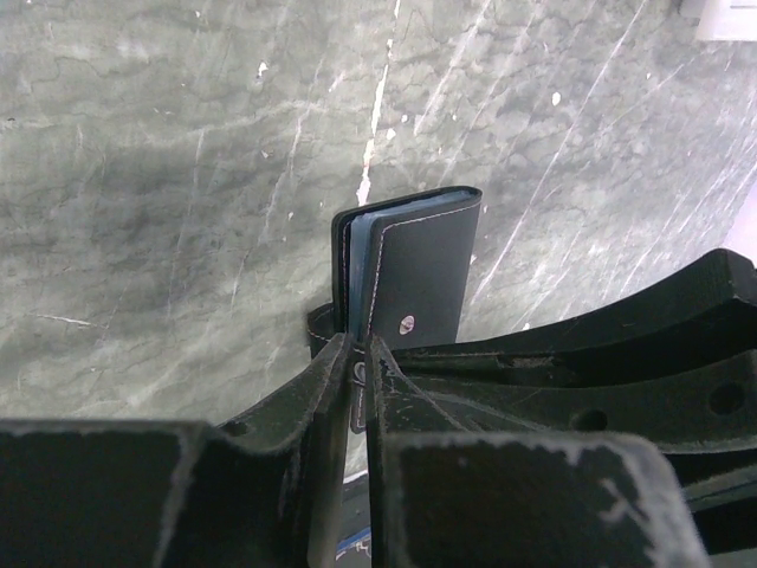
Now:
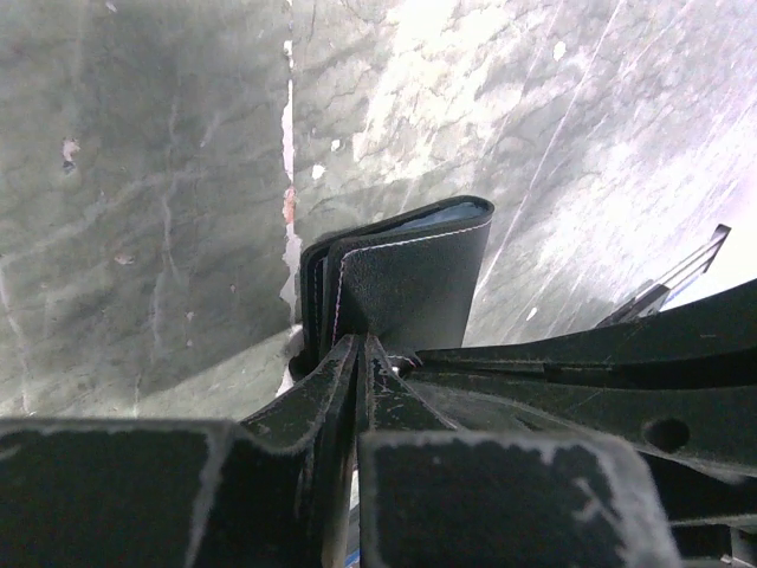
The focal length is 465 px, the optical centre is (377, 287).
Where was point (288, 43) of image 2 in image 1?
[390, 40]
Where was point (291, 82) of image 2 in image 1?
[387, 66]
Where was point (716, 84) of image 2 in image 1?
[676, 165]
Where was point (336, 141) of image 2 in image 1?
[405, 116]
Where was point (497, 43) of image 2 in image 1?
[514, 79]
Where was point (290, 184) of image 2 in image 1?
[372, 137]
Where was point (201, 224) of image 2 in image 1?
[315, 146]
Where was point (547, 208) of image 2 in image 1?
[542, 227]
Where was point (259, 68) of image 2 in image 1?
[371, 51]
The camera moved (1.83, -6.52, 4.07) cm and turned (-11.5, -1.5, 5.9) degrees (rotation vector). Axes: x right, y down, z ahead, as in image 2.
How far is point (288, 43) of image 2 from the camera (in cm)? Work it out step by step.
In image 1: (390, 40)
Lens distortion: small
With the camera's turn undone = (390, 40) rotated by (11.5, 1.5, -5.9) degrees = (371, -97)
Parallax in y = -97 - 43 = -140 px
Pixels from centre = -97 - 287 = -384 px
Depth = (focal length * move down - pixels from centre * move ahead) / parallax = (465 * (-6.52) - (-384) * 4.07) / (-140) = (-3031.8 - (-1562.88)) / (-140) = -1468.92 / (-140) = 10.5 cm
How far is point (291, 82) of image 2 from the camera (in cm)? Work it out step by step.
In image 1: (387, 66)
Lens distortion: small
With the camera's turn undone = (387, 66) rotated by (11.5, 1.5, -5.9) degrees = (370, -63)
Parallax in y = -63 - 82 = -145 px
Pixels from centre = -63 - 287 = -350 px
Depth = (focal length * move down - pixels from centre * move ahead) / parallax = (465 * (-6.52) - (-350) * 4.07) / (-145) = (-3031.8 - (-1424.5)) / (-145) = -1607.3 / (-145) = 11.1 cm
